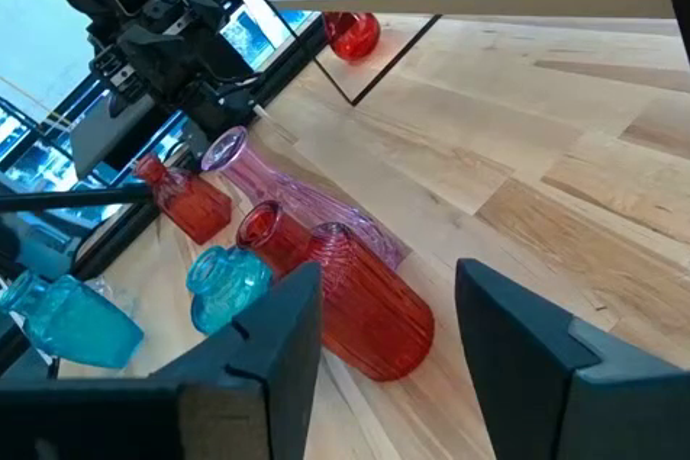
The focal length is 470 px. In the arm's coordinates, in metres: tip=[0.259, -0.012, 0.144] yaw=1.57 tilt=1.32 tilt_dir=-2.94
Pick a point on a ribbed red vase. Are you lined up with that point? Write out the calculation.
Ribbed red vase: at (273, 234)
Where the gripper would land if lowered straight down: below the image
Offset right in the image ≈ -0.088 m
Offset up in the image ≈ 0.101 m
Image right, in the arm's axes = (cos(yaw), sin(yaw)) = (cos(1.57), sin(1.57)) = (0.001, 1.000)
Image up, in the arm's axes = (-sin(yaw), cos(yaw)) = (-1.000, 0.001)
Move = offset right × image right + offset up × image up = -0.088 × (0.001, 1.000) + 0.101 × (-1.000, 0.001) = (-0.101, -0.088) m
Goal = tip + move = (0.259, -0.012) + (-0.101, -0.088) = (0.158, -0.100) m
Distance to move = √((-0.101)² + (-0.088)²) = 0.134 m
Lined up (within 0.02 m)? 0.134 ≥ 0.02, so no
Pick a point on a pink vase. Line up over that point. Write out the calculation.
Pink vase: at (231, 160)
Where the gripper would land if lowered straight down: below the image
Offset right in the image ≈ -0.102 m
Offset up in the image ≈ 0.147 m
Image right, in the arm's axes = (cos(yaw), sin(yaw)) = (cos(1.57), sin(1.57)) = (0.001, 1.000)
Image up, in the arm's axes = (-sin(yaw), cos(yaw)) = (-1.000, 0.001)
Move = offset right × image right + offset up × image up = -0.102 × (0.001, 1.000) + 0.147 × (-1.000, 0.001) = (-0.147, -0.102) m
Goal = tip + move = (0.259, -0.012) + (-0.147, -0.102) = (0.112, -0.114) m
Distance to move = √((-0.147)² + (-0.102)²) = 0.179 m
Lined up before moving (within 0.02 m)? 0.179 ≥ 0.02, so no
